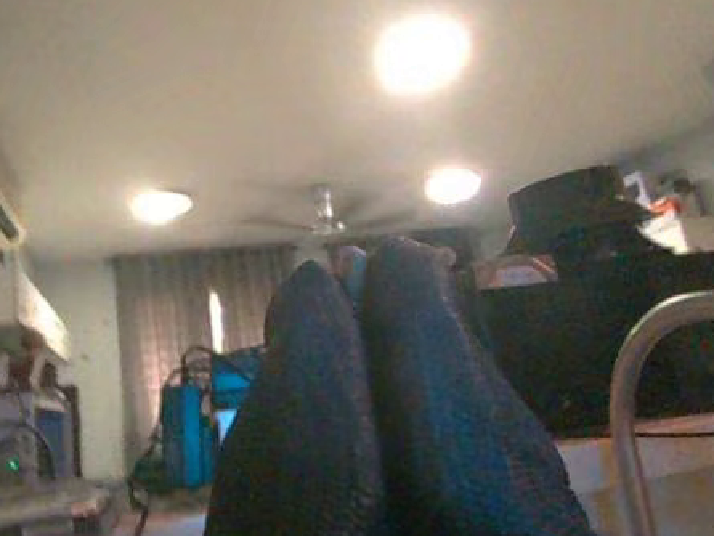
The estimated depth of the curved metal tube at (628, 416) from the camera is 19.0 in.
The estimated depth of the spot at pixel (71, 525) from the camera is 14.2 in.
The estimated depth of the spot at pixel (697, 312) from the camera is 15.8 in.
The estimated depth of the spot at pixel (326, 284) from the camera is 3.4 in.
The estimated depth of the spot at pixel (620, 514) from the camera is 19.3 in.
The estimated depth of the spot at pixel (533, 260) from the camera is 28.0 in.
